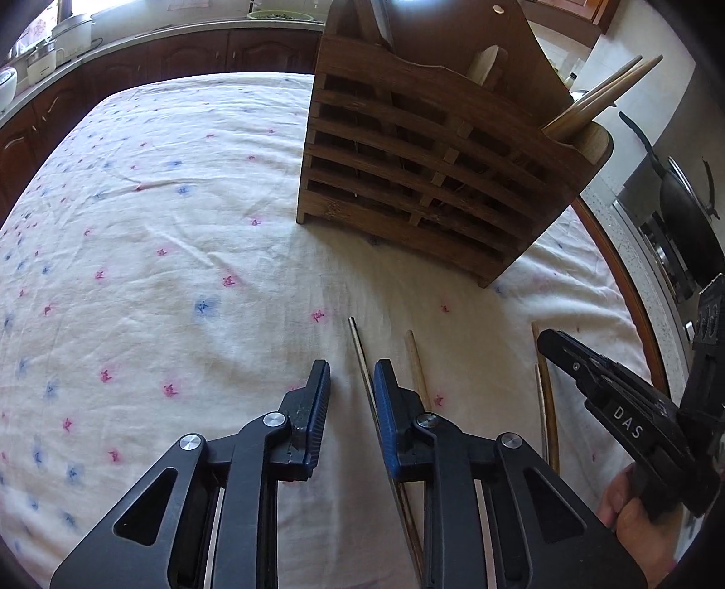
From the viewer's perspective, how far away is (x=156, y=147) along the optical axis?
6.98 inches

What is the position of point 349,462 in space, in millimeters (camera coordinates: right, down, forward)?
(0, 71, 105)

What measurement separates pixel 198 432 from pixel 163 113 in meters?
0.324

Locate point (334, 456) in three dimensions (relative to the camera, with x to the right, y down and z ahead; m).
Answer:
(-0.006, 0.068, 0.105)

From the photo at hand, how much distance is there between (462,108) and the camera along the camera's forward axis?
91 mm

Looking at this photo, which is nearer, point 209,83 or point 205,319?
point 205,319

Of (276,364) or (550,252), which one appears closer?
(276,364)

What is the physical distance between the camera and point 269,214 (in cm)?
16.4

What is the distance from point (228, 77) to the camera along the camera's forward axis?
280mm

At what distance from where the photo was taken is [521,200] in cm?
11.9

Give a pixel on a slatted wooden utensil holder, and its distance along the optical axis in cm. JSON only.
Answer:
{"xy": [434, 181], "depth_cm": 12.6}

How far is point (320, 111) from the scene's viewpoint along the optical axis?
0.107 meters

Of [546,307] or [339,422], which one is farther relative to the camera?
[546,307]

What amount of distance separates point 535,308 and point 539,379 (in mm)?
59

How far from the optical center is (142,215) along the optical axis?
141 mm

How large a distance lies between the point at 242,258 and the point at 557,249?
1.009 ft

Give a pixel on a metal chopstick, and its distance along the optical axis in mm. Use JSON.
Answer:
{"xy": [360, 357], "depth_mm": 131}

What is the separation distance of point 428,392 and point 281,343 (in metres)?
0.076

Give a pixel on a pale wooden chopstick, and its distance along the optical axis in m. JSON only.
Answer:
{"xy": [417, 367], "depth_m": 0.133}

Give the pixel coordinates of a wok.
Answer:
[683,212]

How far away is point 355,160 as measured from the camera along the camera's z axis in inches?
4.95
